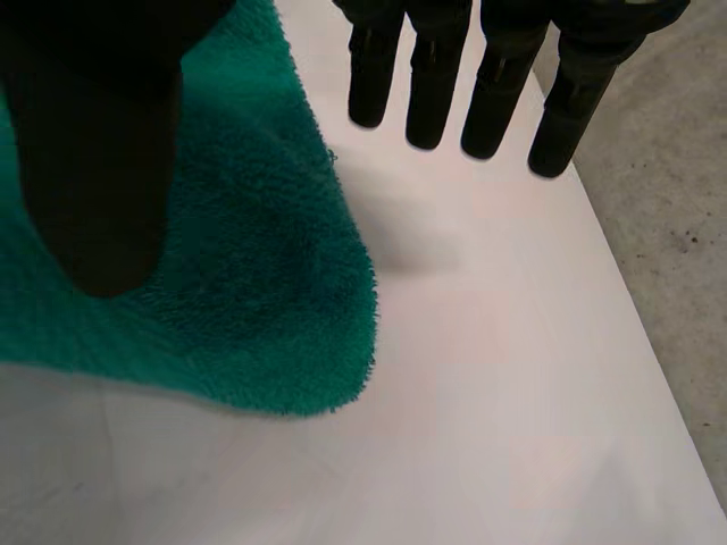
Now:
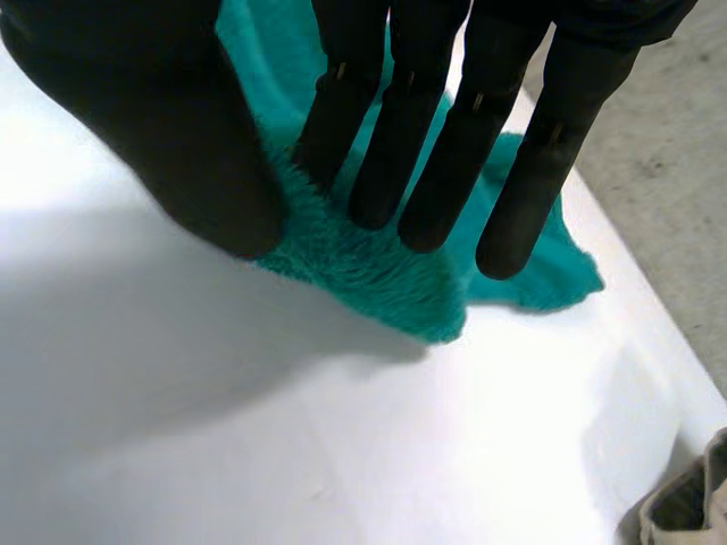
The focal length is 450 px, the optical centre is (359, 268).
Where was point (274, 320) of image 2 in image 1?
[115, 431]
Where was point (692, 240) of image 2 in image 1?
[716, 329]
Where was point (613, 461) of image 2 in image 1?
out of view
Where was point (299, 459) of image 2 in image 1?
out of view
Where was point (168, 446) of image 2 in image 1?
out of view
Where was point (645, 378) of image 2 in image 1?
[628, 492]
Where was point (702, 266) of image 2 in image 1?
[723, 360]
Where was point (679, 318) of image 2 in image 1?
[687, 411]
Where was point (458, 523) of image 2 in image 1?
out of view
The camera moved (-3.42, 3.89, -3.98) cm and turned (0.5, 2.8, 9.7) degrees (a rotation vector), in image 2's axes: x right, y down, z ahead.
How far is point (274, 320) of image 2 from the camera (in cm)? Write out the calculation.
In image 1: (115, 431)
Lens distortion: small
With the camera's turn undone = (115, 431) rotated by (-0.5, -2.8, -9.7) degrees = (118, 482)
Disparity in y = 482 - 320 = 162 px
Pixels from centre = 482 - 268 = 214 px
Depth = (focal length · move down - pixels from centre · move ahead) / disparity = (450 · 3.89 - 214 · (-3.98)) / 162 = (1750.5 - (-851.72)) / 162 = 2602.22 / 162 = 16.1 cm
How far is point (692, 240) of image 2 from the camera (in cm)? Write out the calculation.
In image 1: (716, 329)
Lens distortion: small
With the camera's turn undone = (716, 329) rotated by (-0.5, -2.8, -9.7) degrees = (687, 274)
Disparity in y = 274 - 240 = 34 px
Pixels from centre = 274 - 268 = 6 px
Depth = (focal length · move down - pixels from centre · move ahead) / disparity = (450 · 3.89 - 6 · (-3.98)) / 34 = (1750.5 - (-23.88)) / 34 = 1774.38 / 34 = 52.2 cm
